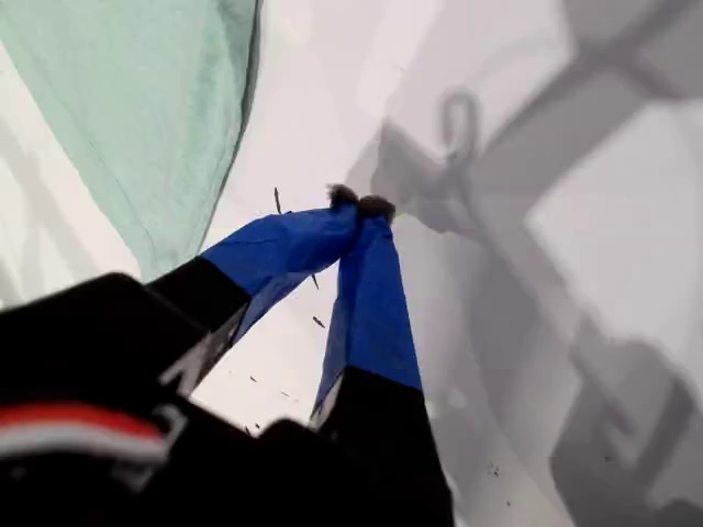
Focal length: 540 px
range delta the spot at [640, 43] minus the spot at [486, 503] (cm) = -7.9
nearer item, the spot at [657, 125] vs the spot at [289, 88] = spot at [657, 125]
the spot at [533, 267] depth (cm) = 16.1
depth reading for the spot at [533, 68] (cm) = 14.3
